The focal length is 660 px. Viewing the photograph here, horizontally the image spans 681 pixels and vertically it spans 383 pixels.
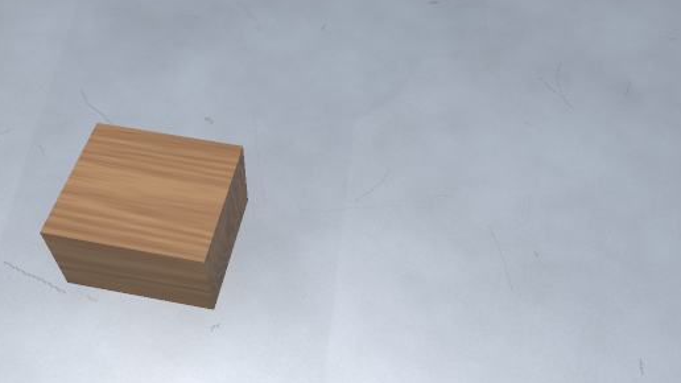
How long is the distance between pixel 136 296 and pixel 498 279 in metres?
0.124

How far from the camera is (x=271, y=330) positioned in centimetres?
21.6

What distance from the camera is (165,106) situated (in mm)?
274

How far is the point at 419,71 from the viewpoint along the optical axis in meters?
0.294

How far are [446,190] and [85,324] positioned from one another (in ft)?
0.453

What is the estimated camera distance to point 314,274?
230 millimetres

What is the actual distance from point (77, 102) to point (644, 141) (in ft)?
0.767

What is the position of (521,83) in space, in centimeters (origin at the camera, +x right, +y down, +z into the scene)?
(7.9, -4.7, 29.3)

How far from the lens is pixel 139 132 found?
0.734ft

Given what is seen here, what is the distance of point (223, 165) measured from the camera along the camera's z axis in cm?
21.7

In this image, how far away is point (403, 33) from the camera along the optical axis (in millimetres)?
309

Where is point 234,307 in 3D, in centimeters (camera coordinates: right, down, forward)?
(-3.6, 3.9, 22.0)

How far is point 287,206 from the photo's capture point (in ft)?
0.809

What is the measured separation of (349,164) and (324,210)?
2.4cm
